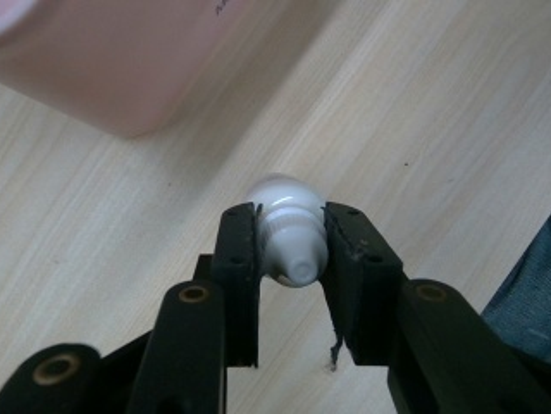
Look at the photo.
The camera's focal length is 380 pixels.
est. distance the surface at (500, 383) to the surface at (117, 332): 20.0cm
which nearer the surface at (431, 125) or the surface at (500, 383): the surface at (500, 383)
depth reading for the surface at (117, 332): 20.3cm
